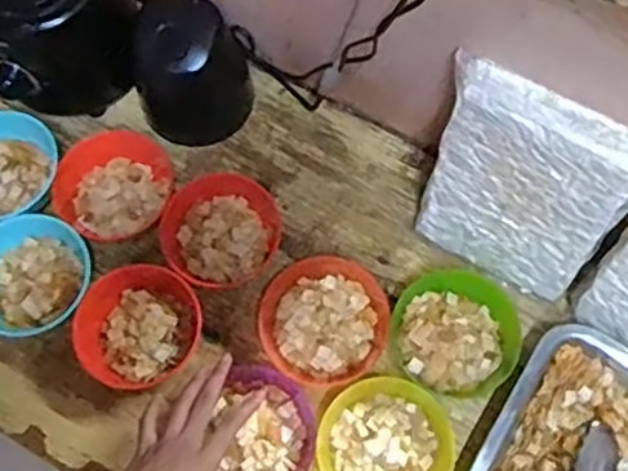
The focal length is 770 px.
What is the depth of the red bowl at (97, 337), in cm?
69.7
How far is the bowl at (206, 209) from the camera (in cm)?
73.5
